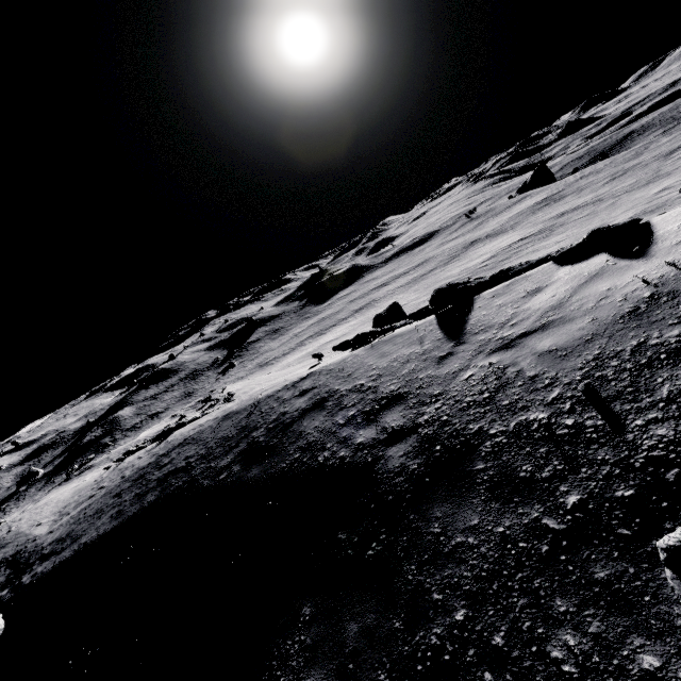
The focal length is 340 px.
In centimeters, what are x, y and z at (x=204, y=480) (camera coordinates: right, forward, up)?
(-326, 818, -336)

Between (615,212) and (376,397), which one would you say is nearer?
(376,397)

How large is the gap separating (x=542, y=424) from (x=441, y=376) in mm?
2523

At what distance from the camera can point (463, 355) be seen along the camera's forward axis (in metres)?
6.16

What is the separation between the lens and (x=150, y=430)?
36.6 metres

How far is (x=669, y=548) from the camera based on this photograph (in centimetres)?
216

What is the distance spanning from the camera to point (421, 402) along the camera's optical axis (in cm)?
564

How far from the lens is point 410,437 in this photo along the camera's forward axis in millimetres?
4969

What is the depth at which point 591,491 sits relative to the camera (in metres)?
2.87

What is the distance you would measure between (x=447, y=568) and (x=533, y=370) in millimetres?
2603

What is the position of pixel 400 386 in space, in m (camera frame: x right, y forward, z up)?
(1.14, 6.46, -0.88)

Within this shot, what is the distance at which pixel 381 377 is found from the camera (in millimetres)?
7234

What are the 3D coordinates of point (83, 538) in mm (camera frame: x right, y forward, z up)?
(-7848, 10398, -6060)

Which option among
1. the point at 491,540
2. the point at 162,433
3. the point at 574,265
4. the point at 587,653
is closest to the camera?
the point at 587,653

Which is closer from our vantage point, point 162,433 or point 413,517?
point 413,517

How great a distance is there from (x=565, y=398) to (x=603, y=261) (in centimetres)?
351

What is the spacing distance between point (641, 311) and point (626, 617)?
3.30 meters

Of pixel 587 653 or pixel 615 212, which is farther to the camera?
pixel 615 212

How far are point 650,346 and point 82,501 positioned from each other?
20.1 m

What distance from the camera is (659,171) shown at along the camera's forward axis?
46.5 m

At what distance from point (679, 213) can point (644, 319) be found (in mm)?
3118

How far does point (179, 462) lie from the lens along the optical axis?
10469mm

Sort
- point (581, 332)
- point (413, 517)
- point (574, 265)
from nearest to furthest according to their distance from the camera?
point (413, 517) < point (581, 332) < point (574, 265)
